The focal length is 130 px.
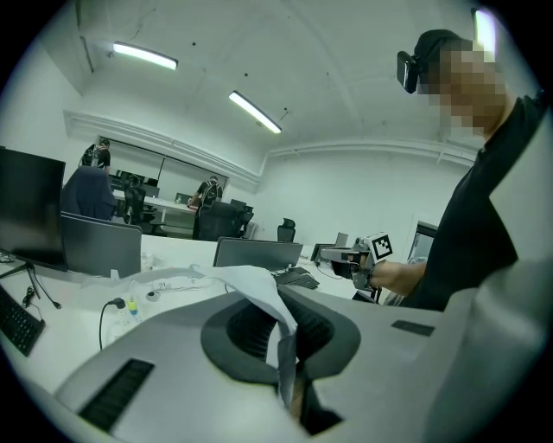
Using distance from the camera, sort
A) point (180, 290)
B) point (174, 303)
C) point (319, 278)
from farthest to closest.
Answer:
point (319, 278) → point (180, 290) → point (174, 303)

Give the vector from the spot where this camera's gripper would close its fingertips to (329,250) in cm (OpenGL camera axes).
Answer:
(13.5, -2.2, -21.9)

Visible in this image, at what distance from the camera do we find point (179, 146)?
224.4 cm

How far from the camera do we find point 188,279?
0.583m

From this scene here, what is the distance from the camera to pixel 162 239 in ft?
2.925

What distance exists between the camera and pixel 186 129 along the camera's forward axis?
92.29 inches

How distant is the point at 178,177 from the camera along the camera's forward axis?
9.395ft

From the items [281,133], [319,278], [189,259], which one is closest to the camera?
[189,259]

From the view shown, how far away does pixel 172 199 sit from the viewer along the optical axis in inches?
113.91

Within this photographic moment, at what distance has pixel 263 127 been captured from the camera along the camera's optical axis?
3.135 m

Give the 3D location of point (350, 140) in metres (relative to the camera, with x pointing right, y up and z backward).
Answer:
(1.393, 1.526, -2.017)

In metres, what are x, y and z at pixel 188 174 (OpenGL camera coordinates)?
(-2.342, 1.286, -3.023)

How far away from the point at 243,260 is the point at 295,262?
0.613 metres

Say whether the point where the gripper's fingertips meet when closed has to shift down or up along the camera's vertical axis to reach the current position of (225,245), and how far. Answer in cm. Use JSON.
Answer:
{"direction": "down", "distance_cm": 7.4}

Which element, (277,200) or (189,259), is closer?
(189,259)

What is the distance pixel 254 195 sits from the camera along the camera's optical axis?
14.248 feet

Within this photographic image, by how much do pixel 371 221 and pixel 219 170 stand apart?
388.9 cm

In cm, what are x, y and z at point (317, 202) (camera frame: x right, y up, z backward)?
(90.5, 41.7, -274.6)

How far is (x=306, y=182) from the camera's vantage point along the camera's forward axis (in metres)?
3.023

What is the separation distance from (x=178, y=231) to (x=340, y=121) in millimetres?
4807

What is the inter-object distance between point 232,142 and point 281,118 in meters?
1.496

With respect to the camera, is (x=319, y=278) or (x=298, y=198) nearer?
(x=319, y=278)

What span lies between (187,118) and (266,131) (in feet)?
6.881

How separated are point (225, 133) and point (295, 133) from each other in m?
1.869

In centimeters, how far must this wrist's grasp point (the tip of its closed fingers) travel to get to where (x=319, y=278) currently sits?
124.2

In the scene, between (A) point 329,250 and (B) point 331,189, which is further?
(B) point 331,189

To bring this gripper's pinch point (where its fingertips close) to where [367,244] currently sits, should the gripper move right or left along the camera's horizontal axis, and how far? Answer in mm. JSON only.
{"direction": "right", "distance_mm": 231}
